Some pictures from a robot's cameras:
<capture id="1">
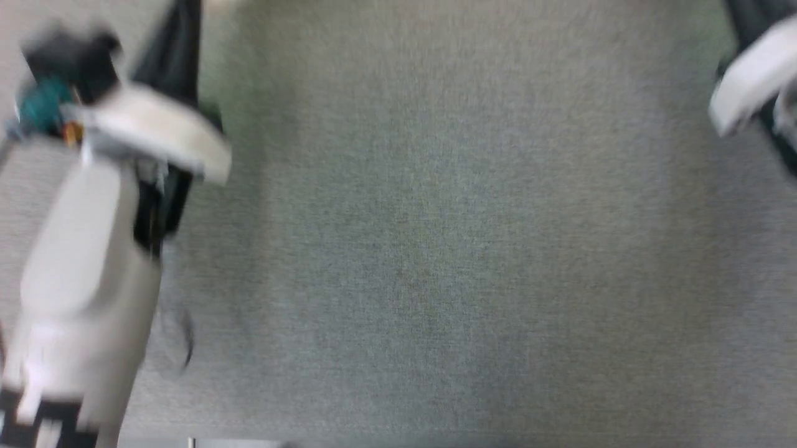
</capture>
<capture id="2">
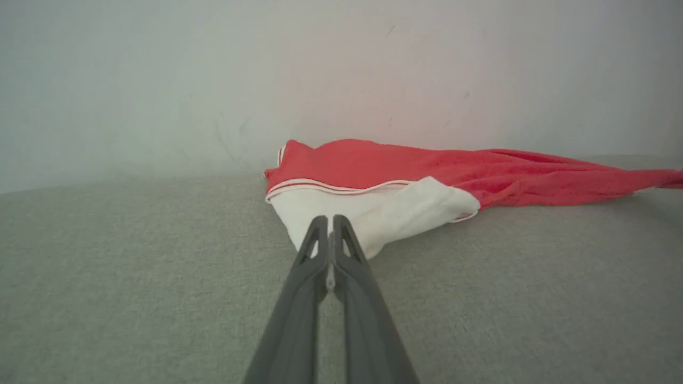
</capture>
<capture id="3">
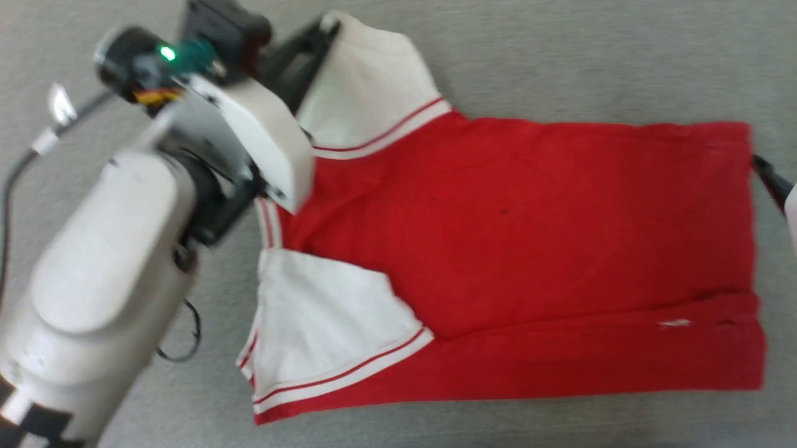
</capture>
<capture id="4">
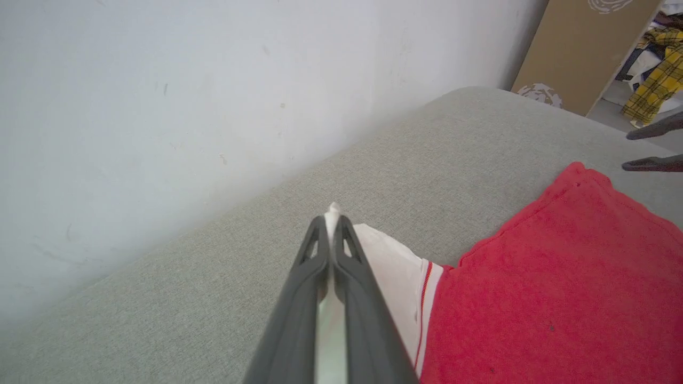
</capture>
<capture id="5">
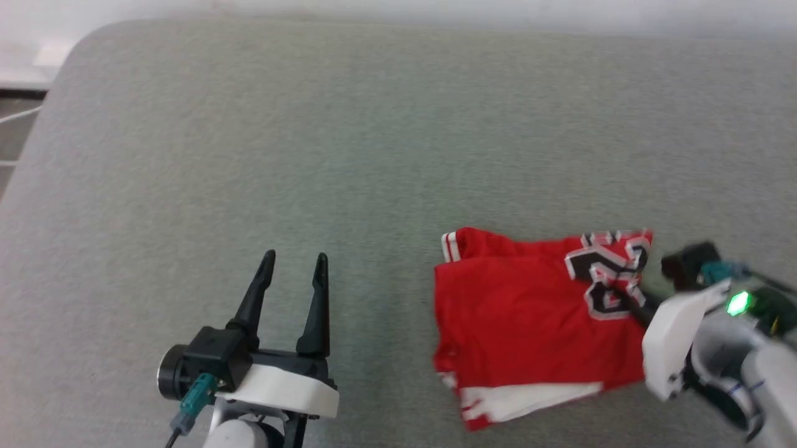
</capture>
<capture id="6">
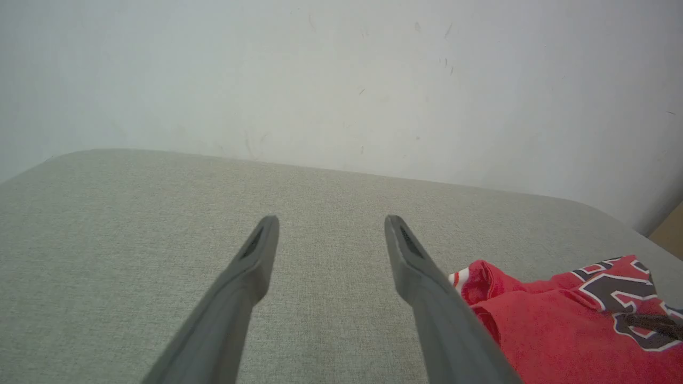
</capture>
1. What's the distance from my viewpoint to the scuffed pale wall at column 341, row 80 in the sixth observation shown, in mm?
551 mm
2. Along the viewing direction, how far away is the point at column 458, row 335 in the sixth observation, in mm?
61 mm
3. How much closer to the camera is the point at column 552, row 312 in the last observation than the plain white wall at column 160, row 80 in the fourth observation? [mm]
120 mm
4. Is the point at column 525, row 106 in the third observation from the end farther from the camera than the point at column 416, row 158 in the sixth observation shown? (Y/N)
N
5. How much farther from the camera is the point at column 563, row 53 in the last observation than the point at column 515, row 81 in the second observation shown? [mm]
126 mm
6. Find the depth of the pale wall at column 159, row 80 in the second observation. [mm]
332 mm
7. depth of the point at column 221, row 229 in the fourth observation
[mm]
311 mm
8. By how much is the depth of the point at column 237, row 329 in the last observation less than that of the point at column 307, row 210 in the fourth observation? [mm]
252 mm
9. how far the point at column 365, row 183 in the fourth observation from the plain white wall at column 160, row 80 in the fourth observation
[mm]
293 mm
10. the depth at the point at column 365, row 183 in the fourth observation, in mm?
348 mm
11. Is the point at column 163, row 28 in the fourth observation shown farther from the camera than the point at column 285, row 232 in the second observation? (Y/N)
Y
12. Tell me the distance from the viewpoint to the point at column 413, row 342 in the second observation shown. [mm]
145 mm
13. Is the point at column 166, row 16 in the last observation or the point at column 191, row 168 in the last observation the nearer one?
the point at column 191, row 168 in the last observation
